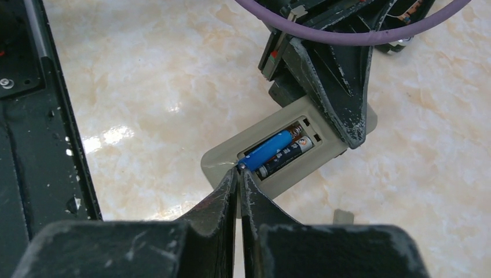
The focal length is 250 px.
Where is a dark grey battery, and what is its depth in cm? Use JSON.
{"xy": [290, 153], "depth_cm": 16.3}
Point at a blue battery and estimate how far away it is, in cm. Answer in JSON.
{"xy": [264, 152], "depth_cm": 15.8}
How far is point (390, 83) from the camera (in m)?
0.363
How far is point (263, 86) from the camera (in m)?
0.348
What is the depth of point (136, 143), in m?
0.314
